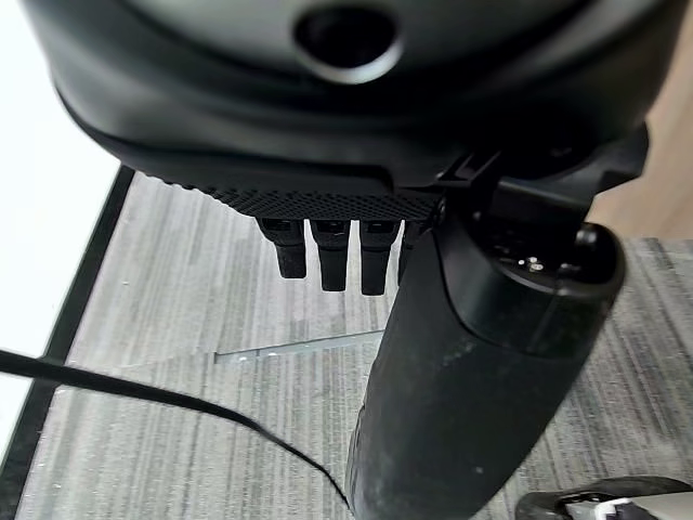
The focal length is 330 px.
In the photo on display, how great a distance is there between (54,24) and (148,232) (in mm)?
913

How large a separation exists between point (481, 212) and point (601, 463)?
1.628ft

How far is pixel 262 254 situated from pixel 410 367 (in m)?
0.66

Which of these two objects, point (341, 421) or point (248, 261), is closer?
point (341, 421)

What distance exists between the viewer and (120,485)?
0.52 meters

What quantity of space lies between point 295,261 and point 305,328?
43.4cm

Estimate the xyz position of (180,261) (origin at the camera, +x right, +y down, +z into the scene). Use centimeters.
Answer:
(-40.2, -2.5, 73.5)

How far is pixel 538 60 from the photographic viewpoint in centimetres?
4.1

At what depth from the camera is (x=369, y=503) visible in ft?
0.28

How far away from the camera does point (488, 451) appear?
0.209 ft

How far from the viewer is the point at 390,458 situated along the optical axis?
0.08m

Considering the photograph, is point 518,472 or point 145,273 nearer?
point 518,472

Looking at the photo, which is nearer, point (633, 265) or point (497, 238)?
point (497, 238)

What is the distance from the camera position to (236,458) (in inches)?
19.48

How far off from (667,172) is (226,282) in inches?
27.99

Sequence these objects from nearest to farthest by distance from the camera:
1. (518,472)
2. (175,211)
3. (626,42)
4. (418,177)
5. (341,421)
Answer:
1. (626,42)
2. (418,177)
3. (518,472)
4. (341,421)
5. (175,211)

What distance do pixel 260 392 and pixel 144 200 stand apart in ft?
2.17

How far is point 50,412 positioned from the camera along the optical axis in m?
0.61

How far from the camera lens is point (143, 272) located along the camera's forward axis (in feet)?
2.45

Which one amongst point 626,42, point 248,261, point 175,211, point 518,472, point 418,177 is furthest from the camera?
point 175,211

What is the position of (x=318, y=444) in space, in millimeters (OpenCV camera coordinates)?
(-60, 249, 477)

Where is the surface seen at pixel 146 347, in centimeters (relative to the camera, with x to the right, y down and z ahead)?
(-41.4, 14.4, 63.9)

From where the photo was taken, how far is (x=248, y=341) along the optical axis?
0.59 meters
